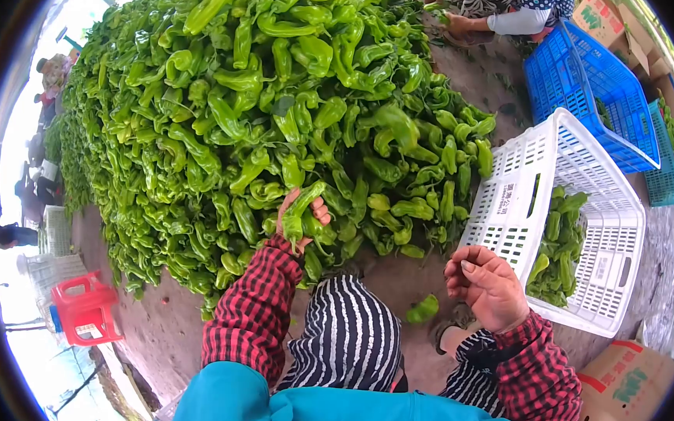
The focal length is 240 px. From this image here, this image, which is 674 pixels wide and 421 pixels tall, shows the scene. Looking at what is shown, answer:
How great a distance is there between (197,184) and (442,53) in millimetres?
893

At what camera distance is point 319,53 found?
37.1 cm

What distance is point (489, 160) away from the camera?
0.543 m

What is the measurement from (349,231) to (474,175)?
0.393 metres

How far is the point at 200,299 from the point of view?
757 millimetres

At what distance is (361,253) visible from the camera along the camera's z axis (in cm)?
64.6

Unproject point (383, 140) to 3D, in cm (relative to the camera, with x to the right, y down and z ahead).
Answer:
(12.0, -18.3, 59.6)

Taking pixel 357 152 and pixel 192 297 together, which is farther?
pixel 192 297

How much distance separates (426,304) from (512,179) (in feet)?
1.341

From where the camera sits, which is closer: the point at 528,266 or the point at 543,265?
the point at 528,266

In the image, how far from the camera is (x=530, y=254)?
293mm

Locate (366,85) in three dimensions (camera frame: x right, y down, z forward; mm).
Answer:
(64, -285, 485)

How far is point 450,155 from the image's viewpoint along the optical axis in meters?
0.556

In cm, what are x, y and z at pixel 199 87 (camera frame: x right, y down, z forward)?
(-29.5, -26.1, 39.8)

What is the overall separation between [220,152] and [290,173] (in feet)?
0.876

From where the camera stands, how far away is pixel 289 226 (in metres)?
0.362

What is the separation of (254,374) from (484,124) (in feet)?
2.523

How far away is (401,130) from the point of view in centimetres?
49.0

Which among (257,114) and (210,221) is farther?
(210,221)

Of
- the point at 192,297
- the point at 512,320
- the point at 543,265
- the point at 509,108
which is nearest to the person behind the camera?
the point at 512,320

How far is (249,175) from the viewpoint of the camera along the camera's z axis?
556mm

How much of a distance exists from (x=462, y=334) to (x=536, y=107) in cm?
78.6

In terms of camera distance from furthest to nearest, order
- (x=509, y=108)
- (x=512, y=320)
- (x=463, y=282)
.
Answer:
(x=509, y=108)
(x=463, y=282)
(x=512, y=320)
